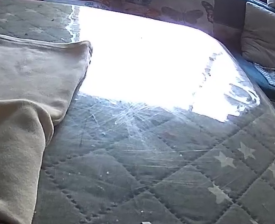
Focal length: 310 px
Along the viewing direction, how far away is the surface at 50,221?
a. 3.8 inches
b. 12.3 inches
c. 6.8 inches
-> c
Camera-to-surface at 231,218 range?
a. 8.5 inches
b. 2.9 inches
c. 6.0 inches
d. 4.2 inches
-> a
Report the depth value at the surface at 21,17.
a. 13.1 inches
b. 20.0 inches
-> b
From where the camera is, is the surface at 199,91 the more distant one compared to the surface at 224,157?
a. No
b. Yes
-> b
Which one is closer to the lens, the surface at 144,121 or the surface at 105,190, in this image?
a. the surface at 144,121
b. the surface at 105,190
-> b
